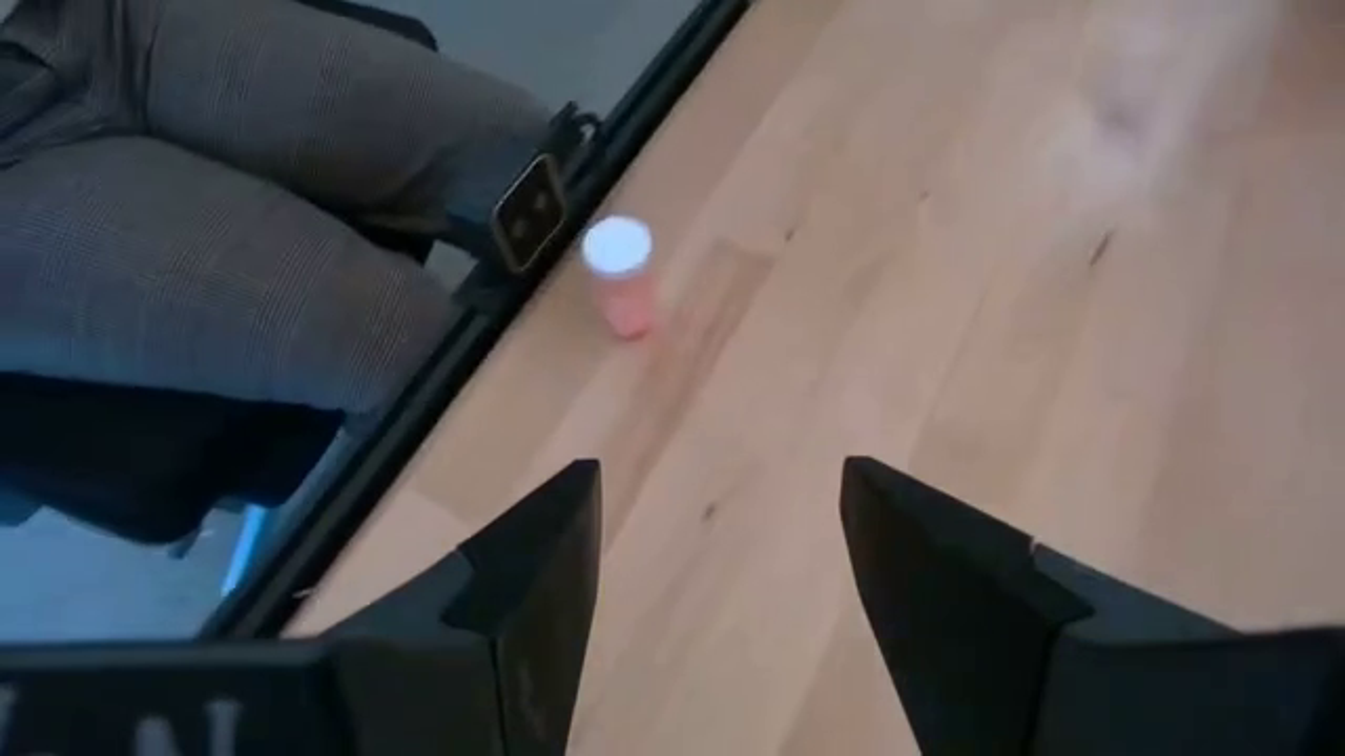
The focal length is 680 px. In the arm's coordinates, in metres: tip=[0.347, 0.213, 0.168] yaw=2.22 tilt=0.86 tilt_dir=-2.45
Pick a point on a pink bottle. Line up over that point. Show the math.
Pink bottle: pixel (618, 242)
Where the gripper would land: (723, 638)
Error right in the picture: about -0.038 m
Error up in the picture: about 0.139 m
Picture right, in the arm's axes = (cos(yaw), sin(yaw)) = (cos(2.22), sin(2.22)) = (-0.605, 0.797)
Picture up, in the arm's axes = (-sin(yaw), cos(yaw)) = (-0.797, -0.605)
Move = error right * picture right + error up * picture up = -0.038 * (-0.605, 0.797) + 0.139 * (-0.797, -0.605) = (-0.088, -0.114) m
Target = tip + move = (0.347, 0.213) + (-0.088, -0.114) = (0.259, 0.099) m
Length of the move = sqrt((-0.088)^2 + (-0.114)^2) = 0.144 m
Already lined up (within 0.02 m)? 0.144 >= 0.02, so no
